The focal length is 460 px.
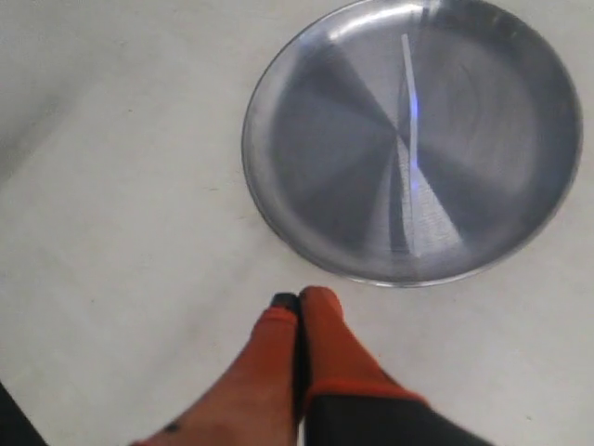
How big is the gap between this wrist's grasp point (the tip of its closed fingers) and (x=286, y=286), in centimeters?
24.1

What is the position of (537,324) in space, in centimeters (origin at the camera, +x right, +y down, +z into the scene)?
(16.4, 8.2, 31.3)

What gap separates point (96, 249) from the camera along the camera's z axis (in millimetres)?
407

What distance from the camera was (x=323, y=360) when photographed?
3.26 inches

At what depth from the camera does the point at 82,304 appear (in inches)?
15.45

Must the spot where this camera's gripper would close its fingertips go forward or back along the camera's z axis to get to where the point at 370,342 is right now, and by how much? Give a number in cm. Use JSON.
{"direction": "forward", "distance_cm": 21.2}

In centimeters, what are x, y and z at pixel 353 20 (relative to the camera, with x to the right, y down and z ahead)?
(5.3, -16.8, 42.4)

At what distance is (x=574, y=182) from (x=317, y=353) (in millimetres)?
325

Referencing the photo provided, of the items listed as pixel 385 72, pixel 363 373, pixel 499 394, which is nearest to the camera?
pixel 363 373

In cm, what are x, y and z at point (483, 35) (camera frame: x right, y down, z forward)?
(16.3, -14.6, 40.1)

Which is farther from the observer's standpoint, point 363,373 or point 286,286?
point 286,286

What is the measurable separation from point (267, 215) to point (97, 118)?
0.214m

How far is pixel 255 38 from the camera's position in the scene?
1.474 feet

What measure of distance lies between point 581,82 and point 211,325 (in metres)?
0.354

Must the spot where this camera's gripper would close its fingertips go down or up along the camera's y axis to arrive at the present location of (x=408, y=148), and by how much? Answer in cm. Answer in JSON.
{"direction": "up", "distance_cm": 7.9}

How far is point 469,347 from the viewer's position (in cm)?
31.7

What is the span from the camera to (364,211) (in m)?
0.364

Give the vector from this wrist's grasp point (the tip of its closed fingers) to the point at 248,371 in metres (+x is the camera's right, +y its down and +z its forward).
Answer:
(-0.010, -0.005, -0.041)

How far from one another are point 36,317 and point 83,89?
22.9cm

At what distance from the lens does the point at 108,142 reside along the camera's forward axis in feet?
1.461

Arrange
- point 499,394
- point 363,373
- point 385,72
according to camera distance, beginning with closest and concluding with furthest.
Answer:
point 363,373, point 499,394, point 385,72

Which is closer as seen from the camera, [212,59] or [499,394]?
[499,394]

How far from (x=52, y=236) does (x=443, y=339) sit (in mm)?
347

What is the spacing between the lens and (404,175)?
368 mm

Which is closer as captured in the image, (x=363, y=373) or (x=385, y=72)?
(x=363, y=373)

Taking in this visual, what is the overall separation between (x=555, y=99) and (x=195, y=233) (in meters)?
0.310

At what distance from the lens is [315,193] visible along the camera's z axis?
378 millimetres
